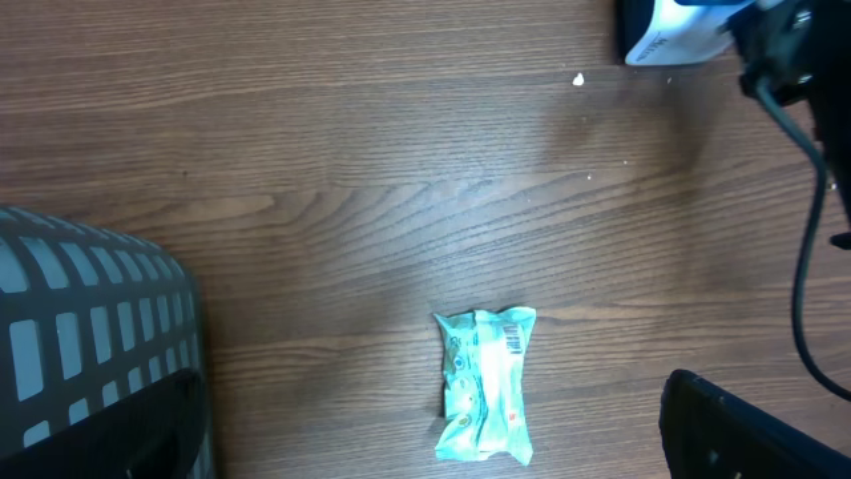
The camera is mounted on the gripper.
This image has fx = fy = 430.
Prompt: In a straight line, how far is the teal packet from the fingertips?
Response: Roughly 266 millimetres.

